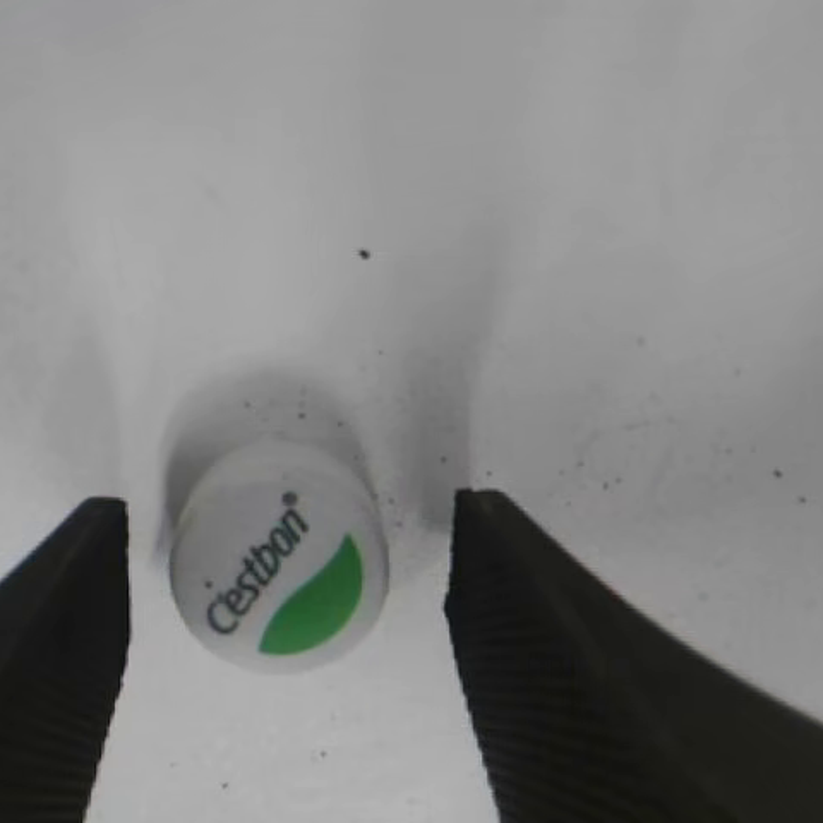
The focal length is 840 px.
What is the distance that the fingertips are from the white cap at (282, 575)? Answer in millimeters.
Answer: 9 millimeters
